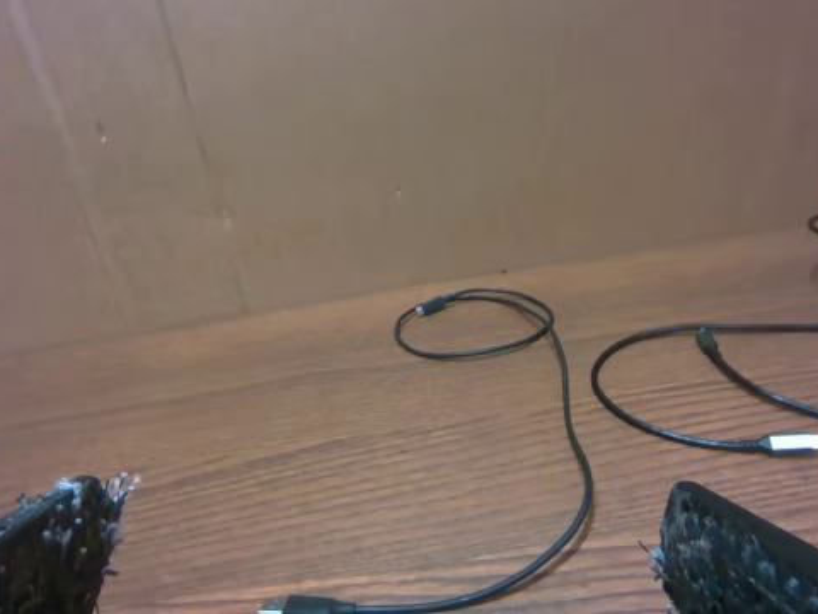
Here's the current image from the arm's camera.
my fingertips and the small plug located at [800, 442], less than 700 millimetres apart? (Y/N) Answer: Y
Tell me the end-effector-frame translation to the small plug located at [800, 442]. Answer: 235 millimetres right, then 136 millimetres down, then 188 millimetres forward
